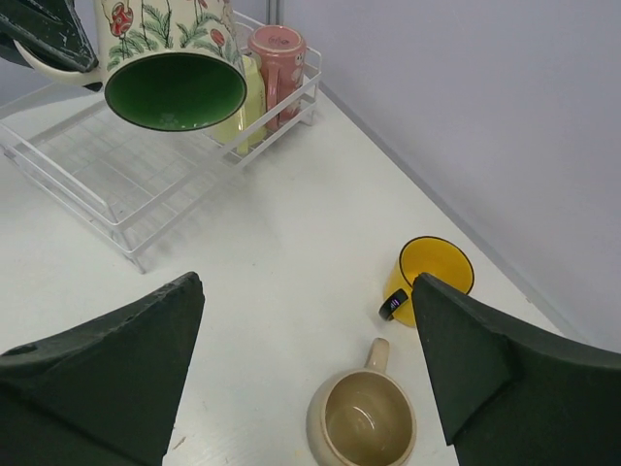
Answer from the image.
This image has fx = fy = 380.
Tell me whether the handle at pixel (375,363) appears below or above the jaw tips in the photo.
below
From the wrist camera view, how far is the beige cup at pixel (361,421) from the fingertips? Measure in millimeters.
315 millimeters
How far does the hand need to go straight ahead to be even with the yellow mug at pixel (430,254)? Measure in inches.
7.9 inches
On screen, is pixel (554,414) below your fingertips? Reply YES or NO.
YES
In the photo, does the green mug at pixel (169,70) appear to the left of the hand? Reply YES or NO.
YES
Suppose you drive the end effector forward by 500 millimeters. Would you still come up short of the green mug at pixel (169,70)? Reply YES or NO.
NO
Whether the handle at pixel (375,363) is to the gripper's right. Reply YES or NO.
YES
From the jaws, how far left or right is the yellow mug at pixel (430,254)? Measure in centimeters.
right: 14.9 centimeters
